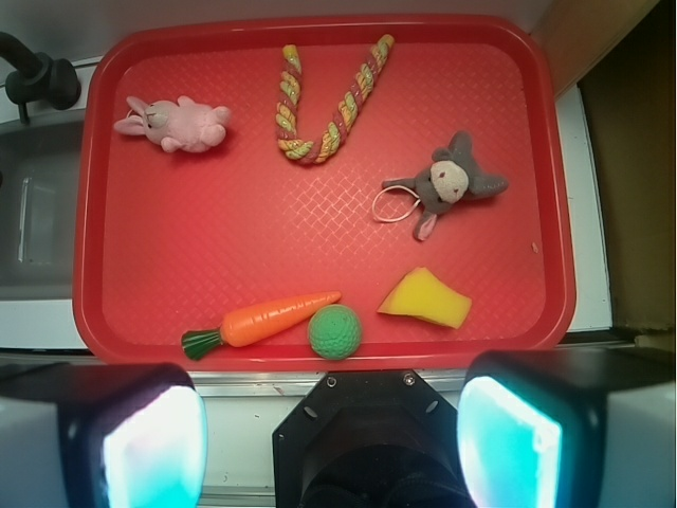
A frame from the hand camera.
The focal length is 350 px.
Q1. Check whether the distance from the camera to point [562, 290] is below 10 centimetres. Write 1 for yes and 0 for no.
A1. 0

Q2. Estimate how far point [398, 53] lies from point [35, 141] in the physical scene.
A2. About 39.6 centimetres.

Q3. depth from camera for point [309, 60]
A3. About 33.0 centimetres.

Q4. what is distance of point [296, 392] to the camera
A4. About 30.2 centimetres.

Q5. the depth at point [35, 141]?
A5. About 35.7 centimetres.

